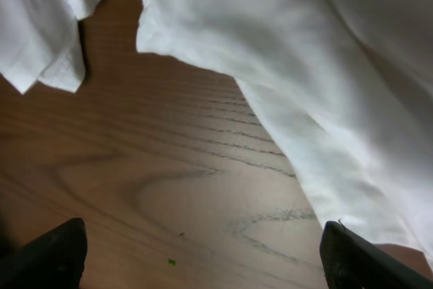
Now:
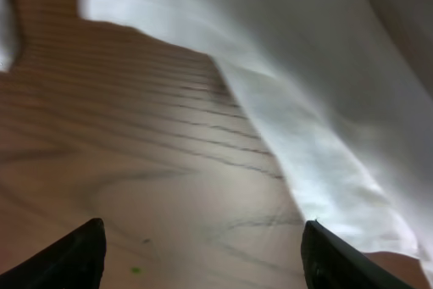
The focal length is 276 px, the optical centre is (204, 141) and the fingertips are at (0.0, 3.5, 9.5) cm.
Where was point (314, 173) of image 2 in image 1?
[319, 169]
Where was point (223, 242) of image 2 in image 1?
[247, 236]
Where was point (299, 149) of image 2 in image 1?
[305, 149]
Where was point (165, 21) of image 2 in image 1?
[192, 50]
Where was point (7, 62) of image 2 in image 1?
[76, 85]
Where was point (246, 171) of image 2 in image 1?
[264, 170]
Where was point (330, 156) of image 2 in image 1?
[331, 155]
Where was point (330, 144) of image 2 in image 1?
[332, 144]
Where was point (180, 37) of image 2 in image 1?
[207, 62]
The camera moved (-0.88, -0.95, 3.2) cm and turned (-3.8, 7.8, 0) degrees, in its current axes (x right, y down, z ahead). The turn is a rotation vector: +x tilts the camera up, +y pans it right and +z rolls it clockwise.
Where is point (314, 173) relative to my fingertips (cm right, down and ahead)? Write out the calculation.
Match in image 1: (319, 169)
Lens distortion: small
Corrected for the turn = (319, 169) rotated by (3.8, -7.8, 0) degrees = (277, 150)
Disparity in x = 277 - 314 = -37 px
Pixels from centre = 277 - 204 = 73 px
Depth = (focal length · move right - pixels from centre · move ahead) / disparity = (276 · (-0.88) - 73 · 3.2) / (-37) = (-242.88 - 233.6) / (-37) = -476.48 / (-37) = 12.9 cm
Right of the camera = (x - centre x) · depth / focal length = (314 - 204) · 12.9 / 276 = 5.1 cm
Down from the camera = (y - centre y) · depth / focal length = (173 - 141) · 12.9 / 276 = 1.5 cm
Offset = (right, down, depth) - fingertips = (5.1, 1.5, 12.9) - (0.0, 3.5, 9.5) = (5.1, -2.0, 3.4) cm
Between the fingers? no
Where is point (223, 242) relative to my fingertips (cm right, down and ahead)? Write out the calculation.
Match in image 1: (247, 236)
Lens distortion: small
Corrected for the turn = (247, 236) rotated by (3.8, -7.8, 0) degrees = (209, 215)
Disparity in y = 215 - 242 = -27 px
Pixels from centre = 215 - 141 = 74 px
Depth = (focal length · move down - pixels from centre · move ahead) / disparity = (276 · (-0.95) - 74 · 3.2) / (-27) = (-262.2 - 236.8) / (-27) = -499 / (-27) = 18.5 cm
Right of the camera = (x - centre x) · depth / focal length = (223 - 204) · 18.5 / 276 = 1.3 cm
Down from the camera = (y - centre y) · depth / focal length = (242 - 141) · 18.5 / 276 = 6.8 cm
Offset = (right, down, depth) - fingertips = (1.3, 6.8, 18.5) - (0.0, 3.5, 9.5) = (1.3, 3.3, 9.0) cm
Between the fingers? no
